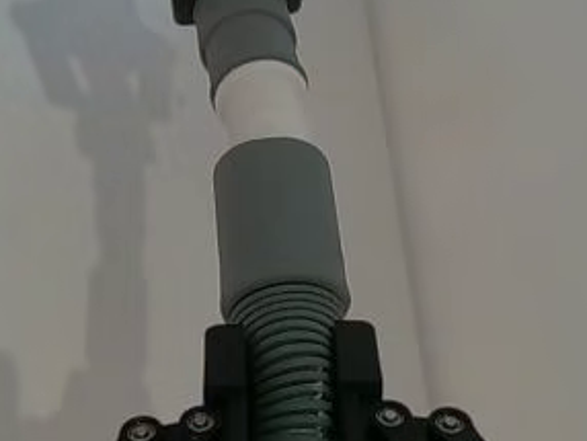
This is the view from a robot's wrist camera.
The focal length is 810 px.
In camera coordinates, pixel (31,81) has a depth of 37.1 centimeters.
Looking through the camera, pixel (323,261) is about 17.6 centimeters away.
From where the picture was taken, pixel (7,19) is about 37.7 centimeters away.
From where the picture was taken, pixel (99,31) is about 41.6 centimeters away.
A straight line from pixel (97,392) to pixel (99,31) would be 19.3 centimeters long.
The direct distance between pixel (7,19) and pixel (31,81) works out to 3.4 centimeters.
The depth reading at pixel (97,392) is 32.3 centimeters.
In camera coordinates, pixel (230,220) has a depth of 18.0 centimeters.
